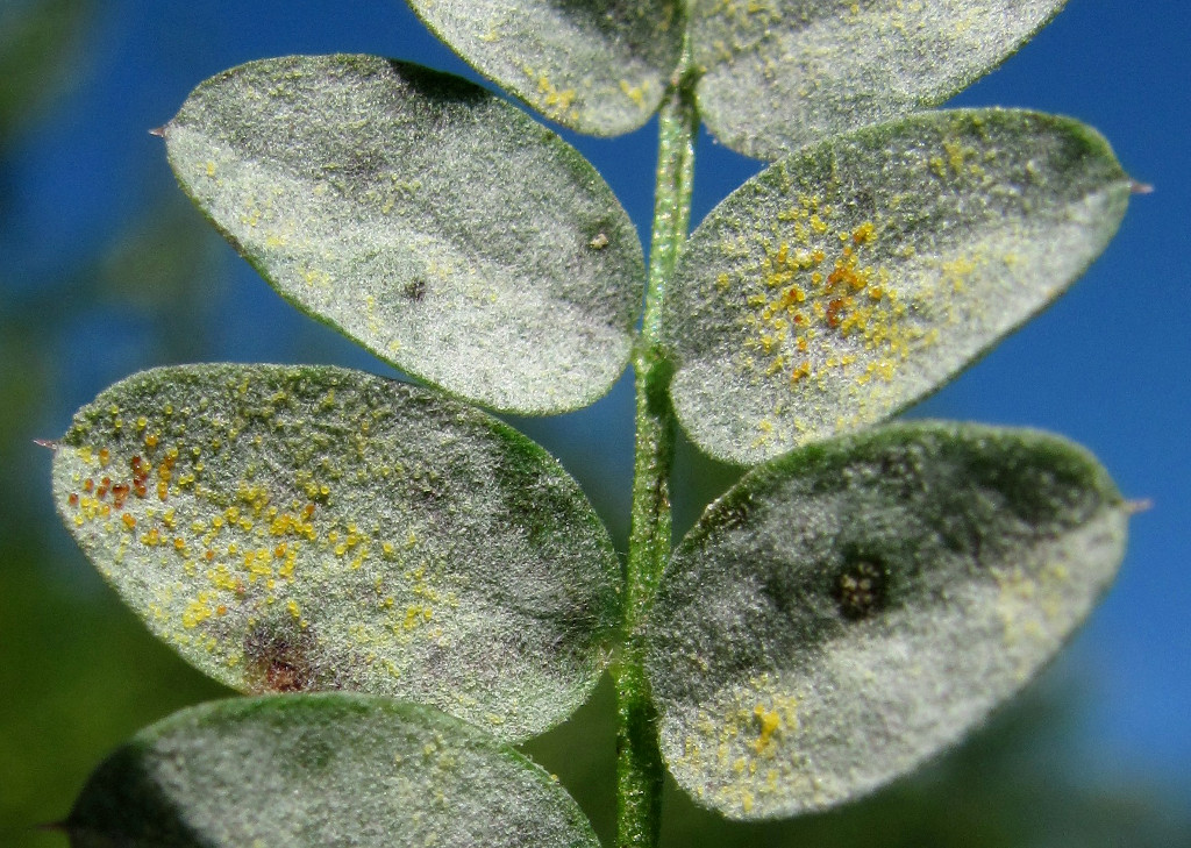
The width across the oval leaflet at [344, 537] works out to 0.8 cm.
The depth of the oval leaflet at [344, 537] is 4.0 cm.
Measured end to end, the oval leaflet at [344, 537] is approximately 1.5 cm.
